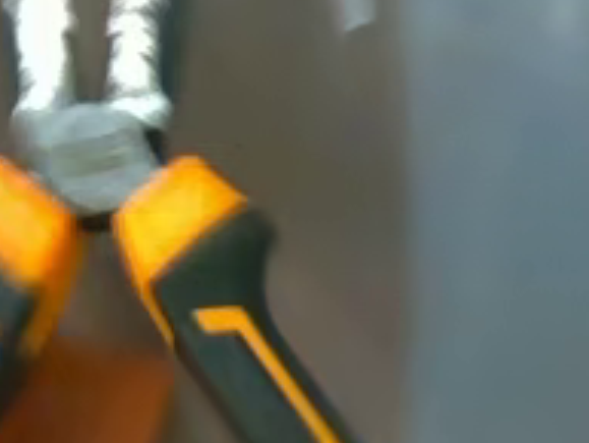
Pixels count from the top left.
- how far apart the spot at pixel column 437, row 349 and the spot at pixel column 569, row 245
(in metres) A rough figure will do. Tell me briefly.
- Somewhere around 0.04 m.
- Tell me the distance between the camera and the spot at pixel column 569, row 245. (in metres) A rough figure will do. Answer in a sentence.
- The camera is 0.21 m from the spot at pixel column 569, row 245.
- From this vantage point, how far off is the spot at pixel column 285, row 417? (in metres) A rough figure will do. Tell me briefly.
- Somewhere near 0.13 m.
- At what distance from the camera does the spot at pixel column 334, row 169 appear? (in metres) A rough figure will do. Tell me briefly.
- Depth: 0.20 m.
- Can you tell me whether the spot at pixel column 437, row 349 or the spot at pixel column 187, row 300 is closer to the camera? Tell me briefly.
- The spot at pixel column 187, row 300, it seems.
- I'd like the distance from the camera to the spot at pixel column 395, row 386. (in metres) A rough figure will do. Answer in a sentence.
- It's about 0.19 m away.
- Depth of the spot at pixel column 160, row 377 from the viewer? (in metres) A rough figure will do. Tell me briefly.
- Roughly 0.18 m from the viewpoint.
